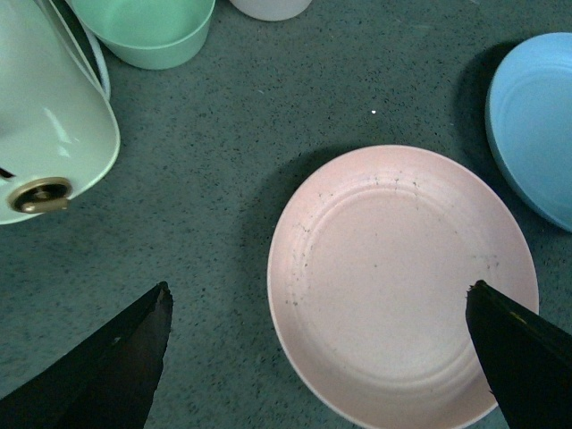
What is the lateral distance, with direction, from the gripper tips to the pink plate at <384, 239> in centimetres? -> right: 7.6
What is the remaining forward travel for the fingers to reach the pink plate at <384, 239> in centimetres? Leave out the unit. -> 17.8
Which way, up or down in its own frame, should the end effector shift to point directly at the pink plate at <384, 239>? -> down
